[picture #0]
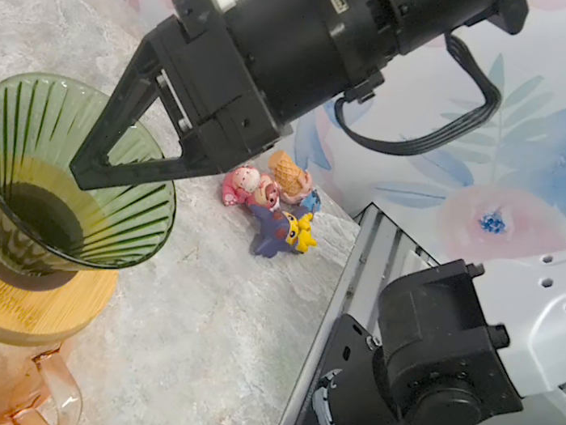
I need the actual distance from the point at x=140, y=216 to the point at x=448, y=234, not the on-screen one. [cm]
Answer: 52.6 centimetres
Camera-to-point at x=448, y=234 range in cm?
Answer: 71.8 centimetres
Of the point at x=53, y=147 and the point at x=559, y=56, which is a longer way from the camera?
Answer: the point at x=559, y=56
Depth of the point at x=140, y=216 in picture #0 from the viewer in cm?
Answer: 26.0 centimetres
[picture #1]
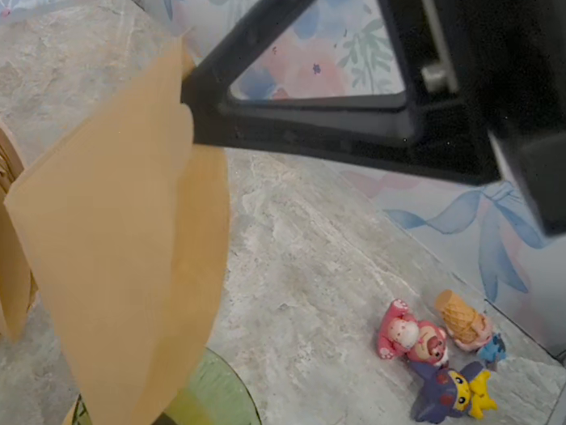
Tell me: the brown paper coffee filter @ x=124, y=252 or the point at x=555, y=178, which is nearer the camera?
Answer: the point at x=555, y=178
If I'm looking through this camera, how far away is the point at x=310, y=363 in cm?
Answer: 51.3 centimetres
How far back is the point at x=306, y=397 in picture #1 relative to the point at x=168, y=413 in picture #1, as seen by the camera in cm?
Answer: 16.5 centimetres
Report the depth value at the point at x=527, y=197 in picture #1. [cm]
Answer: 10.8 centimetres
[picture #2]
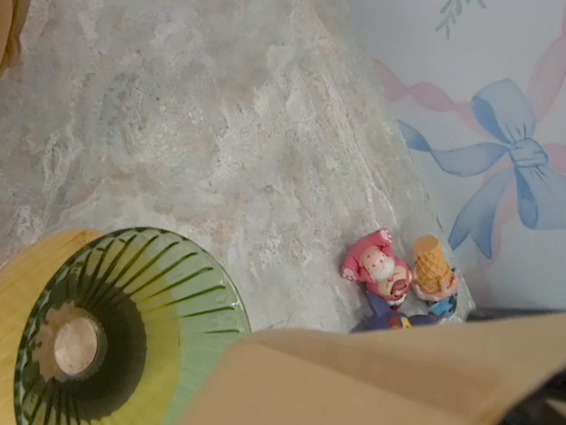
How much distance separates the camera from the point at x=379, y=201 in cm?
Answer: 55.0 centimetres
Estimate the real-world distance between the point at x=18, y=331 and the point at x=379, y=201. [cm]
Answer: 39.0 centimetres
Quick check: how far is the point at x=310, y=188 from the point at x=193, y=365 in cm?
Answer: 27.3 centimetres
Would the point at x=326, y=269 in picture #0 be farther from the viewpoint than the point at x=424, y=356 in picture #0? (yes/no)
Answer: yes
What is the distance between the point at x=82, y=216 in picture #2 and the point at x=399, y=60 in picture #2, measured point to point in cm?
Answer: 42.0 centimetres
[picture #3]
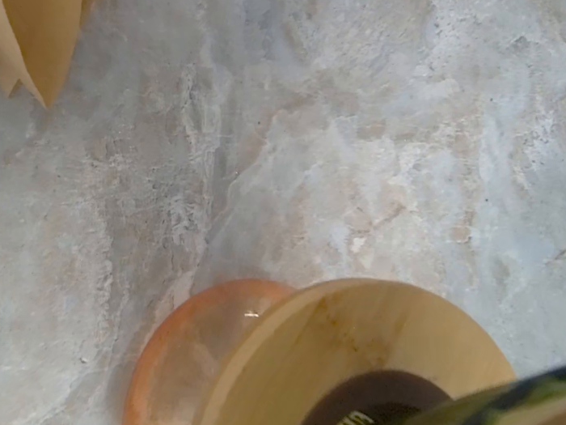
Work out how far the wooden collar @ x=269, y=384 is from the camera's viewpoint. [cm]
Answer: 13.6 centimetres
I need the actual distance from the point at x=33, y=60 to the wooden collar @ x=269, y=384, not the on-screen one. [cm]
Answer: 12.4 centimetres
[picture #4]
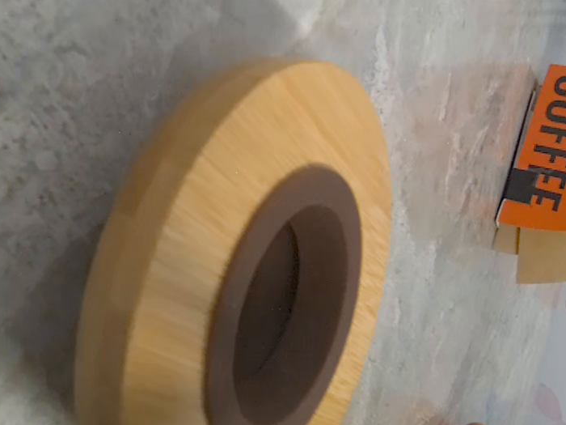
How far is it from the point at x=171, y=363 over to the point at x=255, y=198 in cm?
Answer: 3.1 centimetres
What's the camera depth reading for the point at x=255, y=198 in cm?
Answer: 10.2 centimetres
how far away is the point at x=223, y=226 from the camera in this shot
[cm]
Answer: 9.5 centimetres
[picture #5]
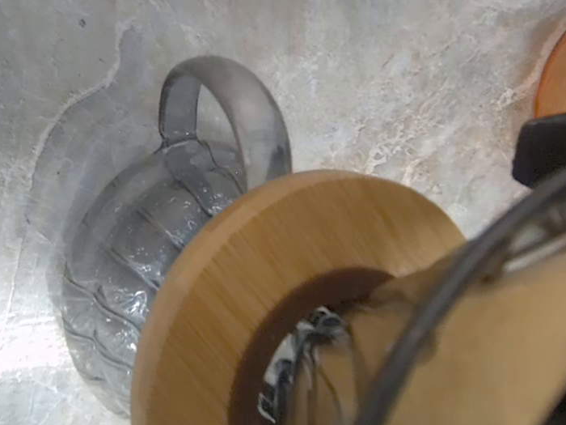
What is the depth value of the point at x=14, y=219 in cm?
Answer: 19.2 centimetres
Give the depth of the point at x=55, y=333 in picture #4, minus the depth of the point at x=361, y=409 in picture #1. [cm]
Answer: -40.7 centimetres
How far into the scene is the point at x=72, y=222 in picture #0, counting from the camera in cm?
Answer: 26.6 centimetres
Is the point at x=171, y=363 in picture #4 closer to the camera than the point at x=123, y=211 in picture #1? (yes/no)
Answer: yes
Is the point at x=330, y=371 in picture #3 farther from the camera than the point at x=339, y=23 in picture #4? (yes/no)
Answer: no
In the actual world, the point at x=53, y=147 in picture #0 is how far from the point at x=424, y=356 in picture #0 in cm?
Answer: 25.6 centimetres
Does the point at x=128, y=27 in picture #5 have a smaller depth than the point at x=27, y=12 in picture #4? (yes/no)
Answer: no
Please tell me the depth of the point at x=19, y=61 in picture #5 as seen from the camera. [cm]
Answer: 18.2 centimetres
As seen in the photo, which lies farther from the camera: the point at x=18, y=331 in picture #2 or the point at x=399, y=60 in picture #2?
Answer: the point at x=399, y=60 in picture #2
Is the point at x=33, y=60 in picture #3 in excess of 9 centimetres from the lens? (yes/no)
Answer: yes
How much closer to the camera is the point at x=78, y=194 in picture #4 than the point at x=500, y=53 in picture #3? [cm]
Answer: 21.4 centimetres
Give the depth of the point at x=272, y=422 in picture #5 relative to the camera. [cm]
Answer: 13.3 centimetres
